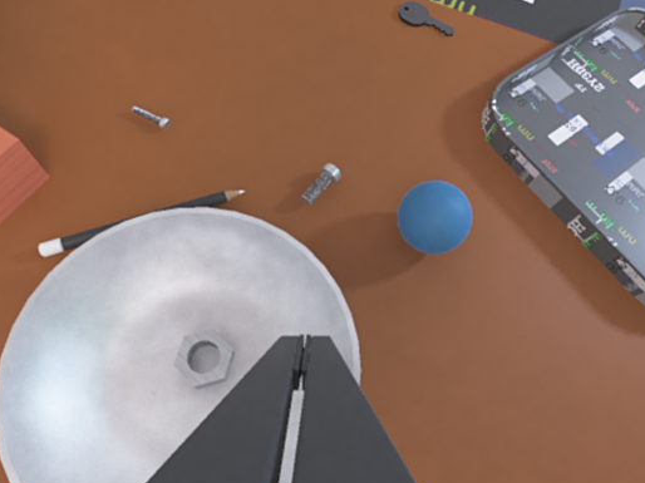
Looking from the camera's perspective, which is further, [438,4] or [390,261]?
[438,4]

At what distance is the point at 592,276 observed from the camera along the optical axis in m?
0.302

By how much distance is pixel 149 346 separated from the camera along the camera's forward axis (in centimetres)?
25.9

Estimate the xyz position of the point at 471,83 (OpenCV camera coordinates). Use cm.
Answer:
(10.9, -11.6, 35.4)

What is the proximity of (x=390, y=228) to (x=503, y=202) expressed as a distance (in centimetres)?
8.0

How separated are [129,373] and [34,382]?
4.2 cm

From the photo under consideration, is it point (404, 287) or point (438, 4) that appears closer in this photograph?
point (404, 287)

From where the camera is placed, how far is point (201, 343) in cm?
25.3

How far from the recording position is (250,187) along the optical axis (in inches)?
12.01

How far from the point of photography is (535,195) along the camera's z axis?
32.2cm

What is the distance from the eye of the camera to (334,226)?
30.0 centimetres

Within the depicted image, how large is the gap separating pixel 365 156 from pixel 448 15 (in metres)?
0.151

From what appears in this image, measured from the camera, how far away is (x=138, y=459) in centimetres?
23.6

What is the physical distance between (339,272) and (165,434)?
125 millimetres

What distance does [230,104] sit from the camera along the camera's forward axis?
32.8 cm

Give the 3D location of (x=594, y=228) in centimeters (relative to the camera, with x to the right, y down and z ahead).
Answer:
(16.7, -0.8, 29.6)
